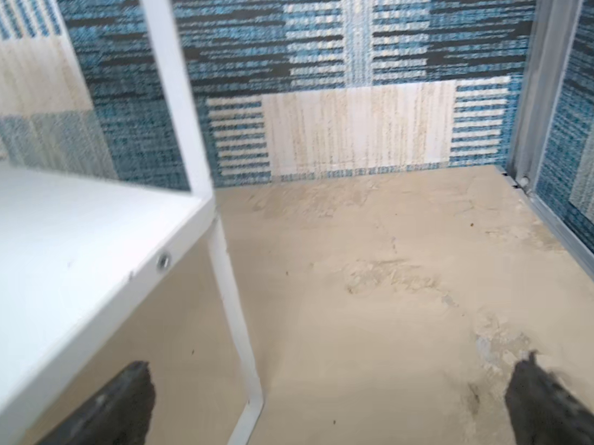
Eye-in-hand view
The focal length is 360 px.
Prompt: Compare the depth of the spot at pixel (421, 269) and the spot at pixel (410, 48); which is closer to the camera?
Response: The spot at pixel (421, 269).

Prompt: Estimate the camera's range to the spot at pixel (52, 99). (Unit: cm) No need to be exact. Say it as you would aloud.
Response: Forty-seven centimetres.

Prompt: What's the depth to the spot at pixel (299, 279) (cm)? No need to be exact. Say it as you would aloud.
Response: Thirty-five centimetres.

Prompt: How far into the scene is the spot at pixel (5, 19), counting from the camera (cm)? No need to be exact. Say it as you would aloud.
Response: Forty-two centimetres.

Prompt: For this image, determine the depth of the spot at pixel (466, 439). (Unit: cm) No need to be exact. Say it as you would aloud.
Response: Twenty-four centimetres.

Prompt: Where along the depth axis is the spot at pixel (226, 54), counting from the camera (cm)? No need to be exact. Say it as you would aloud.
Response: Forty-four centimetres.

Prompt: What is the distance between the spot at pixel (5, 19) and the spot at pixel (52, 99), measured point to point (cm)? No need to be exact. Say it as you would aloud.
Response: Nine centimetres.

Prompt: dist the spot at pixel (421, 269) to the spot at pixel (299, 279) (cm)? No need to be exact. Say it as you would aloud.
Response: Twelve centimetres.

